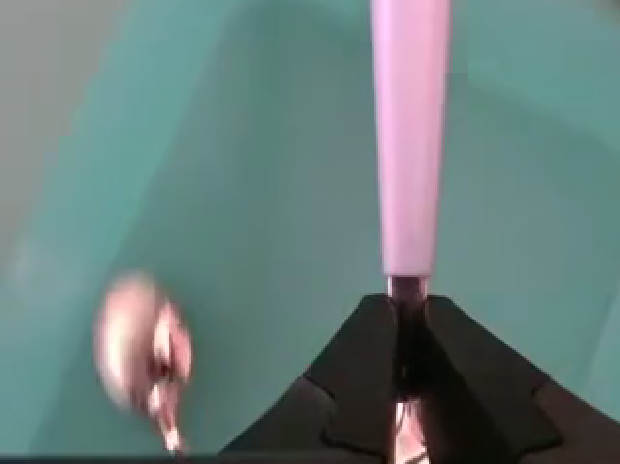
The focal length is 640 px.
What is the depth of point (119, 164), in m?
0.211
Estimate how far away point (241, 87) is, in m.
0.217
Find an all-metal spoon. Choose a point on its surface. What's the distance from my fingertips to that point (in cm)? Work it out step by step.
Where the fingertips would meet: at (407, 324), depth ≈ 11.0 cm
All-metal spoon: at (142, 352), depth ≈ 20.1 cm
Ahead = object depth − fingertip depth = 20.1 − 11.0 = 9.1 cm
Right of the fingertips ≈ -7.5 cm
Down from the fingertips ≈ 2.5 cm
Total distance = √(ahead² + right² + down²) = √(9.1² + (-7.5)² + 2.5²) = 12.1 cm
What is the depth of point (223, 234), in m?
0.214
